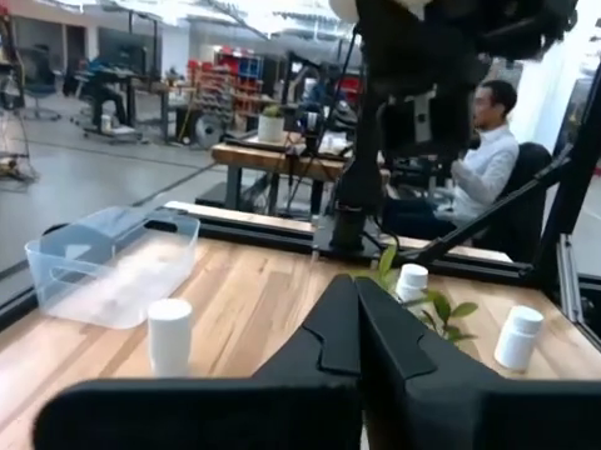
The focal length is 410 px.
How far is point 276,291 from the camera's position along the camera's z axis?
0.622 metres

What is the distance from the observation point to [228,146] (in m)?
1.982

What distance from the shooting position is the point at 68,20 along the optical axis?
4753 mm

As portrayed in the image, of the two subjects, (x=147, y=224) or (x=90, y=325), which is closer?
(x=90, y=325)

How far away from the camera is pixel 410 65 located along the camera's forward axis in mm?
249

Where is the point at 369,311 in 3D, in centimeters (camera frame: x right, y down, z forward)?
(1.4, 1.8, 8.3)

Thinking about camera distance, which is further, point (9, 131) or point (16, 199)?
point (9, 131)

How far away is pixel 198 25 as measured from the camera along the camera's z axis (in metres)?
4.552

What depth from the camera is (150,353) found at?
413mm

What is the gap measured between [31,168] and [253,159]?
364.4cm

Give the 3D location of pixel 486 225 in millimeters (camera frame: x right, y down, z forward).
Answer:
(341, 1, 724)

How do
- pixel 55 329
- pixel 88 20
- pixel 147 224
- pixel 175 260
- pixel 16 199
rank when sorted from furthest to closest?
pixel 88 20
pixel 16 199
pixel 147 224
pixel 175 260
pixel 55 329

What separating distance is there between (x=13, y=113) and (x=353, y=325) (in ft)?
19.989

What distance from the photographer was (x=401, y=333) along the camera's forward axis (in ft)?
0.235

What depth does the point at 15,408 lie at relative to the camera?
36.3 centimetres

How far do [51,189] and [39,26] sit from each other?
6.942 ft

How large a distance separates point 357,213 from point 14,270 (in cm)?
249.5

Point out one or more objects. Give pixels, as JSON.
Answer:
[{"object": "person", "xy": [487, 150]}, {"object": "basket", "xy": [112, 265]}]
